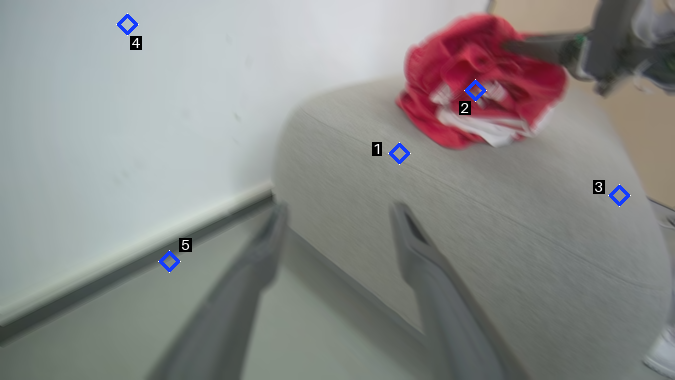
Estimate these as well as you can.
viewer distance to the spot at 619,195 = 291mm
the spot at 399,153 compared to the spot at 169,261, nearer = the spot at 399,153
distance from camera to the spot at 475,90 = 301mm
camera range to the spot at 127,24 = 296mm
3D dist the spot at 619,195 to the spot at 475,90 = 217mm
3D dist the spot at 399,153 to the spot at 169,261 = 479mm
